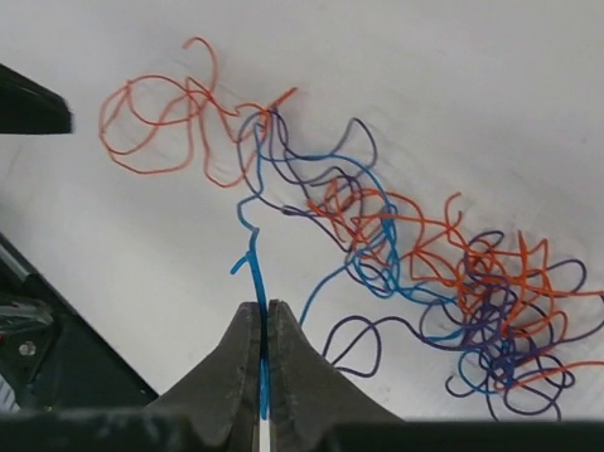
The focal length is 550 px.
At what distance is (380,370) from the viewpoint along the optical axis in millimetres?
346

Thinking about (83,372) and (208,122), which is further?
(83,372)

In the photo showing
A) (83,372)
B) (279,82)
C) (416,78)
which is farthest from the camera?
(83,372)

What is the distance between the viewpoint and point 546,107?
0.316m

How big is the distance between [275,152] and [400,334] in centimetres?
15.0

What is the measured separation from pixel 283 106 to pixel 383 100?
72 millimetres

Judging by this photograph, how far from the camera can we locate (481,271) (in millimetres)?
324

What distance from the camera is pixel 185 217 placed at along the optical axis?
0.411 metres

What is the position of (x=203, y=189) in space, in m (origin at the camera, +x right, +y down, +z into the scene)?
(-0.076, -0.028, 0.405)

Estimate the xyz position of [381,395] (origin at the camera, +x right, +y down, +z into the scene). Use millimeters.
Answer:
(49, 108, 344)

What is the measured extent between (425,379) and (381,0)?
24.2cm

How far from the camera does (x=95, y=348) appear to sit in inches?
17.36

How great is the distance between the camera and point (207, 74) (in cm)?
40.8

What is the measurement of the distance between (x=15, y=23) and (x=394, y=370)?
0.465 meters

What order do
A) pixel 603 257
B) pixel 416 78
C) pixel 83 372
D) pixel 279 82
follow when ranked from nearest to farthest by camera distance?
pixel 603 257 < pixel 416 78 < pixel 279 82 < pixel 83 372

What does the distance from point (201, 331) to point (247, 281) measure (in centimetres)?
5.6

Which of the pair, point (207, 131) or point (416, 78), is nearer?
point (416, 78)

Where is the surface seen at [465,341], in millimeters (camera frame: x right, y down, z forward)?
(96, 69, 325)

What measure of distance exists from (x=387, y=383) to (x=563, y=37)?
0.227 m

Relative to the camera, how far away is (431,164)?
339 millimetres

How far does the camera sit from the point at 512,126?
0.323 meters

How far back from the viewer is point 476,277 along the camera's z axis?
1.064 ft

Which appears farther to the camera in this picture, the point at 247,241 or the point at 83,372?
the point at 83,372
